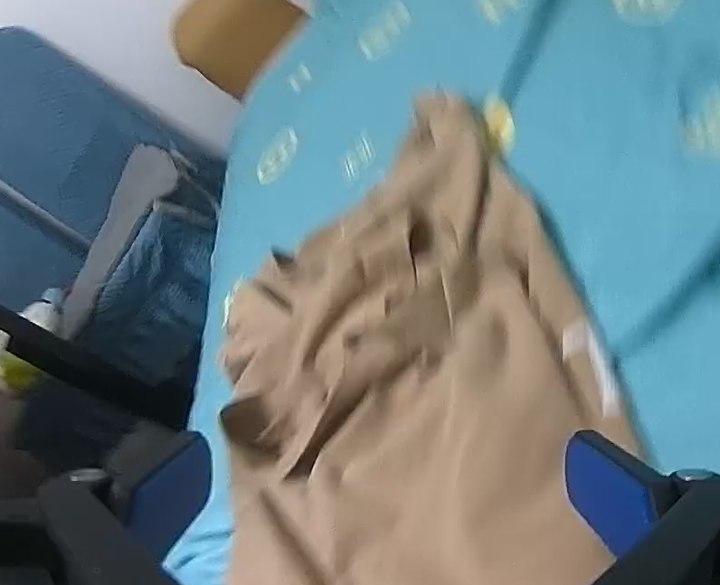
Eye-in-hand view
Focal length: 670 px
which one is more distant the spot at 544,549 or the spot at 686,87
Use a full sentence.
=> In this photo, of the spot at 544,549 and the spot at 686,87, the more distant one is the spot at 686,87.
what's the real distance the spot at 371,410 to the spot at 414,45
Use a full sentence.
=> In the real scene, the spot at 371,410 and the spot at 414,45 are separated by 44.2 cm, point to point.
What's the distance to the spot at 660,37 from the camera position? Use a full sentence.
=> Relative to the camera, the spot at 660,37 sits at a depth of 39.2 cm.
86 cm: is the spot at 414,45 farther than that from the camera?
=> no
